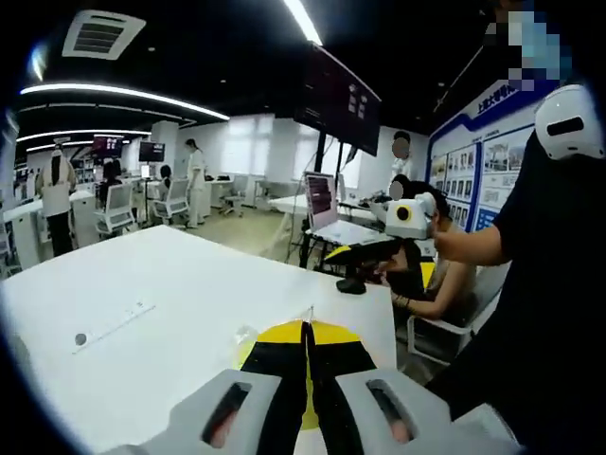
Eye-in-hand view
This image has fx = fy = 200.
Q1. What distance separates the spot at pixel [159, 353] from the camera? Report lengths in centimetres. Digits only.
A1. 25

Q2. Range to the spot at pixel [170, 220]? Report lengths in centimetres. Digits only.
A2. 304

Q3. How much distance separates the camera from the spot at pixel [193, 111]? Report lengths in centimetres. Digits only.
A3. 421

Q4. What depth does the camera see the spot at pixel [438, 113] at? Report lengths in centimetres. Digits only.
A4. 262

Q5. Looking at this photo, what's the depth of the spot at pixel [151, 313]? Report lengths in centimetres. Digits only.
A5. 34

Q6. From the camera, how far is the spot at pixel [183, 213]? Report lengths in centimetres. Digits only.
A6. 286

